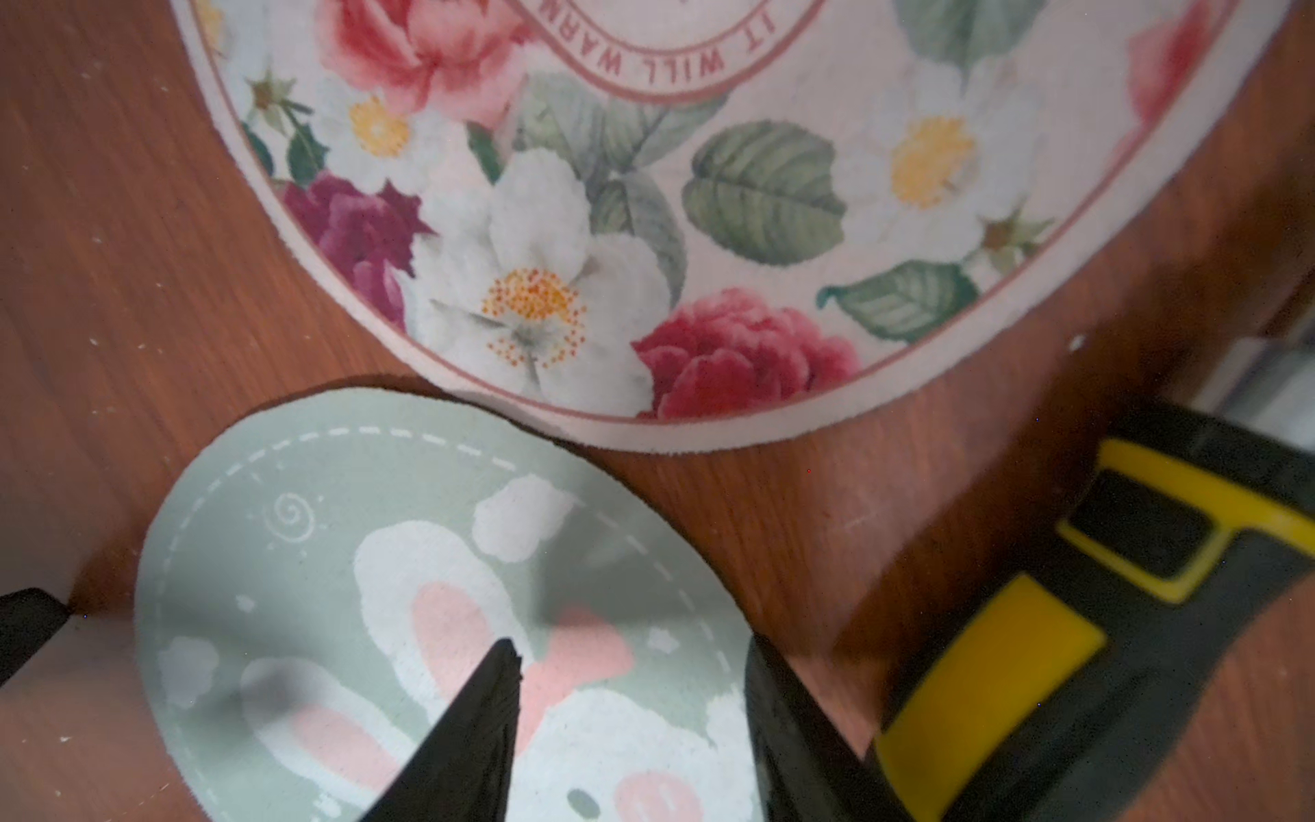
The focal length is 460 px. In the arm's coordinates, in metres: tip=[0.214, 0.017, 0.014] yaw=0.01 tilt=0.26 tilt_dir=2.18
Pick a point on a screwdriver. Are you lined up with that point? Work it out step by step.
Screwdriver: pixel (1031, 640)
Where the gripper would land: (646, 631)
Error right in the picture: about 0.061 m
Error up in the picture: about 0.023 m
Picture right, in the arm's axes = (cos(yaw), sin(yaw)) = (cos(0.01), sin(0.01)) = (1.000, 0.010)
Picture up, in the arm's axes = (-sin(yaw), cos(yaw)) = (-0.010, 1.000)
Move = error right * picture right + error up * picture up = 0.061 * (1.000, 0.010) + 0.023 * (-0.010, 1.000) = (0.061, 0.024) m
New position = tip + move = (0.214, 0.017) + (0.061, 0.024) = (0.275, 0.041) m
Distance to move = sqrt(0.061^2 + 0.024^2) = 0.066 m
Lined up (within 0.02 m)? 0.066 >= 0.02, so no
